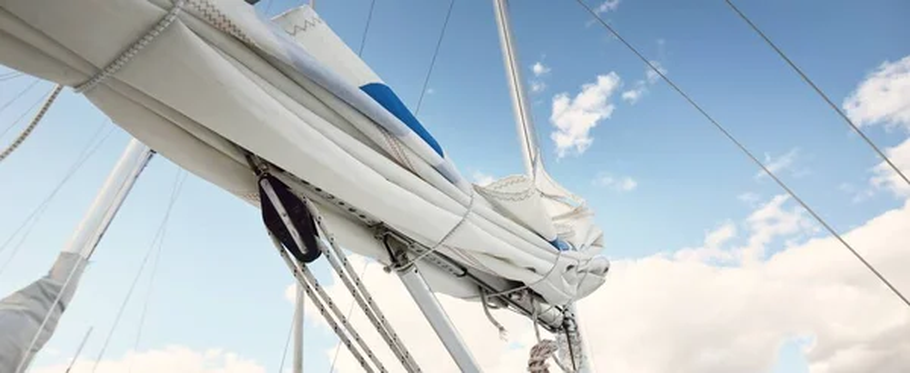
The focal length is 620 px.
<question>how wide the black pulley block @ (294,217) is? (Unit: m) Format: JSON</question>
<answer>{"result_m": 0.064}</answer>
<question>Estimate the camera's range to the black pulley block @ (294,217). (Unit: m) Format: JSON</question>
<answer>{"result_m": 0.883}</answer>
